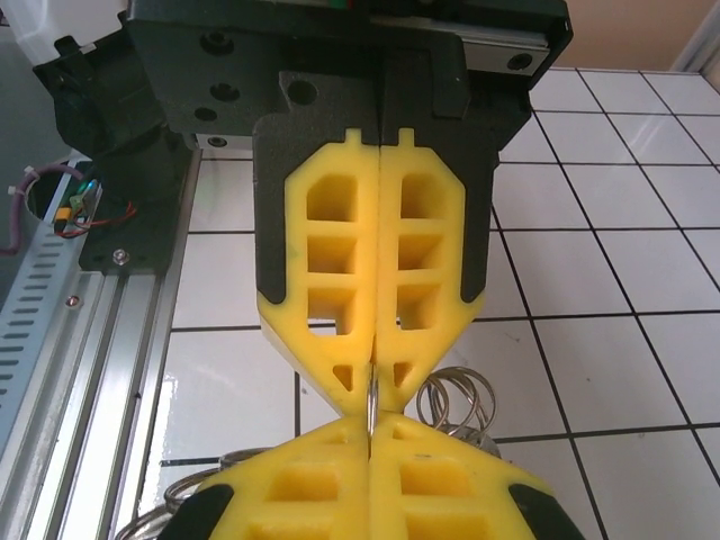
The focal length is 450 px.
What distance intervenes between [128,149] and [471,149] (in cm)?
33.4

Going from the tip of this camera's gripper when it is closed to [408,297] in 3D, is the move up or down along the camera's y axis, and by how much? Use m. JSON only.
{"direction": "up", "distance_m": 0.029}

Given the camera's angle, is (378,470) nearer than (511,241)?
Yes

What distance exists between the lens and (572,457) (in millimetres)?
317

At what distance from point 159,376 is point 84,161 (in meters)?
0.261

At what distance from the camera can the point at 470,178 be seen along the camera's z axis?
0.323ft

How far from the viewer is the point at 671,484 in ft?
1.024

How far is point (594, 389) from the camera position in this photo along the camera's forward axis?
0.349 meters

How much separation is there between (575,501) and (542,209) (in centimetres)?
27.8

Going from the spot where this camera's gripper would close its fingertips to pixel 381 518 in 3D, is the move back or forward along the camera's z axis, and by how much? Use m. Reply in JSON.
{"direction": "back", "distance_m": 0.037}

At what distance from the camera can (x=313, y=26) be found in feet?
0.304

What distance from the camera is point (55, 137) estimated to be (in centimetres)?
45.8

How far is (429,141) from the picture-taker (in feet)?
0.315

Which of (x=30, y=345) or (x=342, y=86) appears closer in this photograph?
(x=342, y=86)

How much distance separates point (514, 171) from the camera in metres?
0.493

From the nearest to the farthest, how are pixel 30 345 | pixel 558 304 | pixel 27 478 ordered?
pixel 27 478
pixel 30 345
pixel 558 304

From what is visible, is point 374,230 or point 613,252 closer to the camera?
point 374,230

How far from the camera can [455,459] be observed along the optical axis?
0.070 metres

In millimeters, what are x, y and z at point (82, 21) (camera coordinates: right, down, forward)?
(-181, -165, 287)

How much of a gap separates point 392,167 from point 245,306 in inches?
11.52

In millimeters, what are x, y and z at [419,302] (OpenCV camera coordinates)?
(14, 7, 107)

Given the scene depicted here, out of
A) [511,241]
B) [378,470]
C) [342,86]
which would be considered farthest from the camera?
[511,241]

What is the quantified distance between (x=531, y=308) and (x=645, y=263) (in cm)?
14.1

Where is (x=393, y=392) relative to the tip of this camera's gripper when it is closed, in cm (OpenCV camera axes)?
(0.5, -0.9, 0.4)

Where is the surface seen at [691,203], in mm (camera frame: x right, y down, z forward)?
(369, -80, 489)

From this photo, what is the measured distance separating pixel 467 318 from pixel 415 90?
0.169 ft

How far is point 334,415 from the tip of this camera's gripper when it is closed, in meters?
0.238
